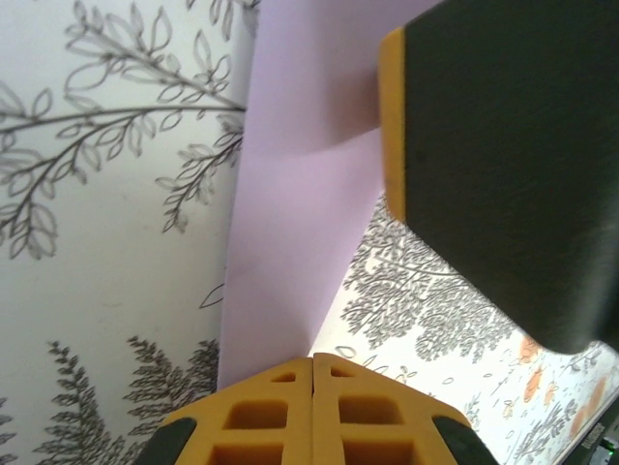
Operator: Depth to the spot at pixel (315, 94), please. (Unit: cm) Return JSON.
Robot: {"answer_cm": 8.4}
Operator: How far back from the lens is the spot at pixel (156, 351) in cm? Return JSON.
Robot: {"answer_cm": 7.6}
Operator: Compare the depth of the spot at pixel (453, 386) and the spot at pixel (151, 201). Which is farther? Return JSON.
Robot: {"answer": "spot at pixel (453, 386)"}
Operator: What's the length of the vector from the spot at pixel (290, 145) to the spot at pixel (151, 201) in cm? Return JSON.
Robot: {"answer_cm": 3.2}
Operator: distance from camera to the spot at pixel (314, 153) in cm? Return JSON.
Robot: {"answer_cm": 8.7}
